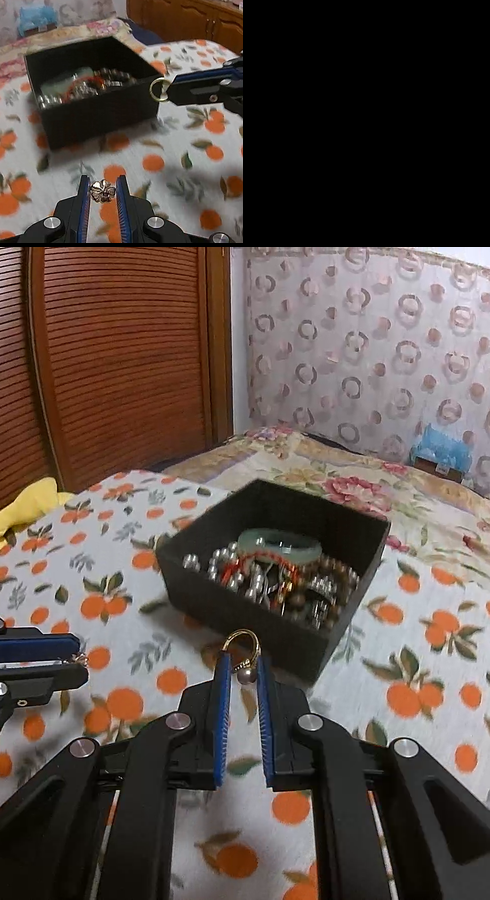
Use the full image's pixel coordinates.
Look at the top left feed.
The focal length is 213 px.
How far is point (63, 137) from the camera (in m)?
0.204
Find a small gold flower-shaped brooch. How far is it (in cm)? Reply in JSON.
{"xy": [103, 191], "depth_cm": 12.5}
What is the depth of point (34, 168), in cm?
19.8
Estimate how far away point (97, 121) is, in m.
0.209
